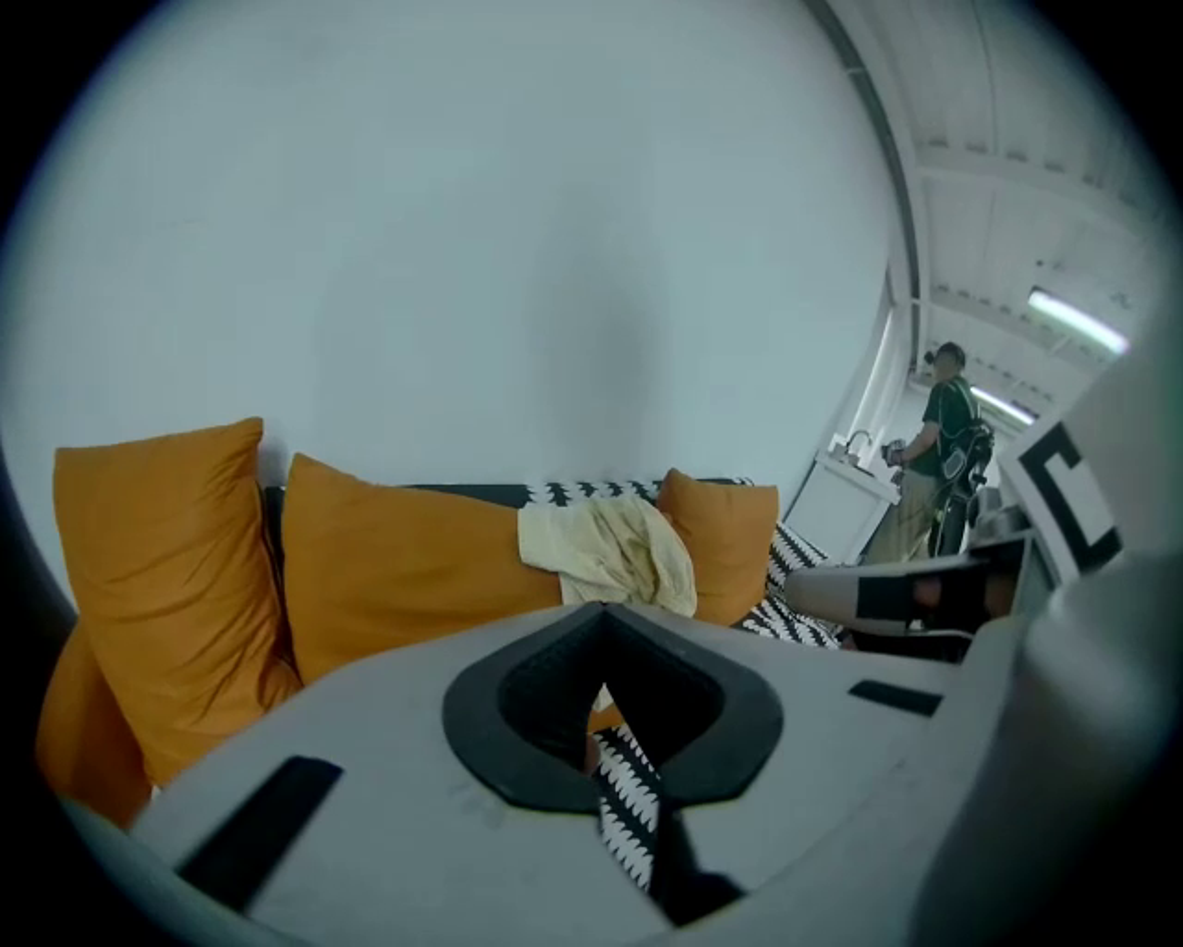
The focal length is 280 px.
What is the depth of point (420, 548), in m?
0.256
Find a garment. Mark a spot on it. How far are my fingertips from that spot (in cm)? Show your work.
Where the fingertips would meet: pixel (616, 602), depth ≈ 11.0 cm
Garment: pixel (609, 550), depth ≈ 30.4 cm
Ahead = object depth - fingertip depth = 30.4 - 11.0 = 19.4 cm
Right of the fingertips ≈ 0.5 cm
Down from the fingertips ≈ 3.1 cm
Straight-line distance = √(ahead² + right² + down²) = √(19.4² + 0.5² + 3.1²) = 19.7 cm
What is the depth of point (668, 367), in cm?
52.5
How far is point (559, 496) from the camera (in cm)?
48.8
